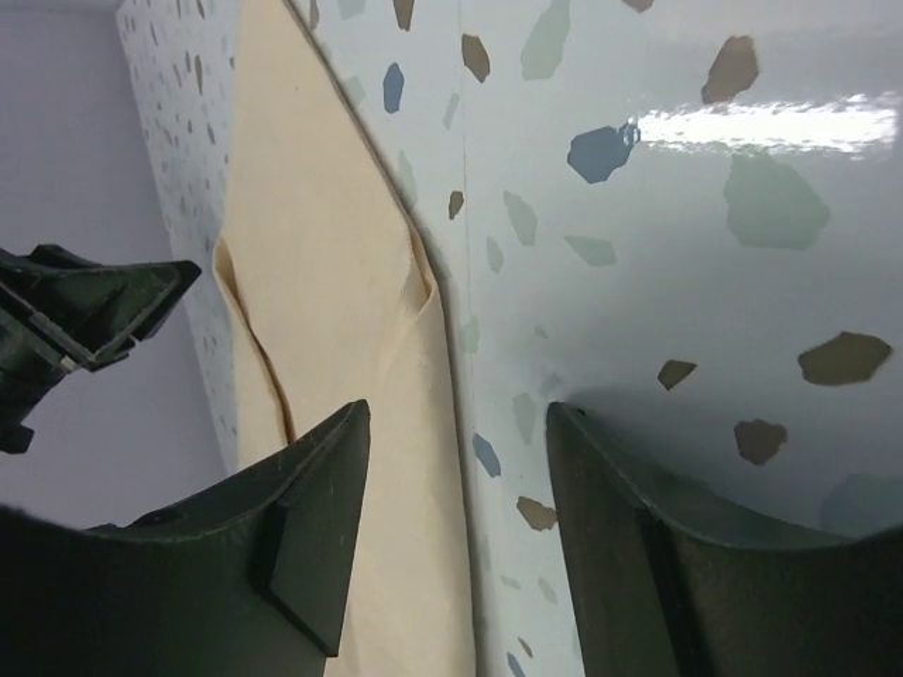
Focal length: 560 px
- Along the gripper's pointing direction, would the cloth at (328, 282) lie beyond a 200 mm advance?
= No
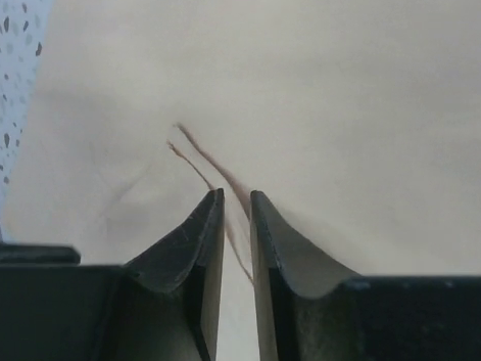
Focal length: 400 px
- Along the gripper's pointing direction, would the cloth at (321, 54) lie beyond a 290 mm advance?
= No
